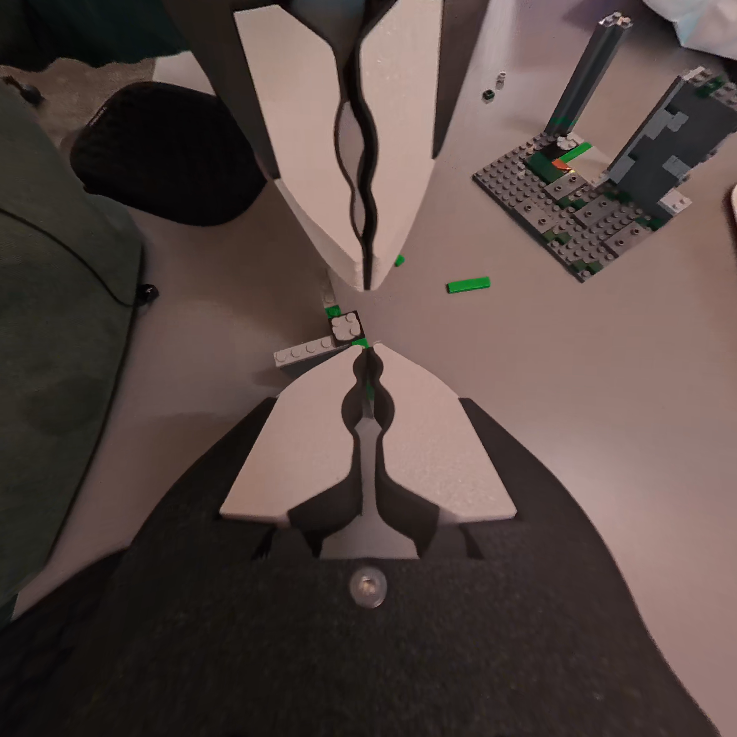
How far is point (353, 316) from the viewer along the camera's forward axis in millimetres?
160

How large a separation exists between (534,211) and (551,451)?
185 millimetres

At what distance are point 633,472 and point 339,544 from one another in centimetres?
19.0

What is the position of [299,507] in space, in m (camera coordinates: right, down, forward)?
(-0.014, 0.029, 0.065)

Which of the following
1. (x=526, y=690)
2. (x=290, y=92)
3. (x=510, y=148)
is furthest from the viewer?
(x=510, y=148)

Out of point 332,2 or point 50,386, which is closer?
point 332,2

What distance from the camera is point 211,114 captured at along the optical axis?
278 mm

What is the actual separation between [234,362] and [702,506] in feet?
1.040

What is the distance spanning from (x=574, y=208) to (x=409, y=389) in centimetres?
25.2

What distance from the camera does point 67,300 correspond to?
18.2 centimetres

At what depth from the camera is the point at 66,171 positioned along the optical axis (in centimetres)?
19.6

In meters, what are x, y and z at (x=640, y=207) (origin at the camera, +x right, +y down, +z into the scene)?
(0.215, -0.126, 0.245)

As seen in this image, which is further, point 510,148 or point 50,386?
point 510,148

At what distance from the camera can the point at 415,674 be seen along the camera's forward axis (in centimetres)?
4.1

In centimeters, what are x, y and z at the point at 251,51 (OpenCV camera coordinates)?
(-3.5, -9.4, 9.2)

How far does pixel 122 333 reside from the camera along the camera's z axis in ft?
0.710

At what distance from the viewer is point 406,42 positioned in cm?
9.8

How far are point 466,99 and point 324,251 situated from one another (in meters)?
0.287

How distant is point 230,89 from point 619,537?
28.3 centimetres

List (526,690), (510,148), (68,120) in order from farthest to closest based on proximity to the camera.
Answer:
(68,120) → (510,148) → (526,690)

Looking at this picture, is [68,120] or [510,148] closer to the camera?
[510,148]

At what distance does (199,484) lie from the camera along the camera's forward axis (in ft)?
0.229

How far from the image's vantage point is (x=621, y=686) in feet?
0.131
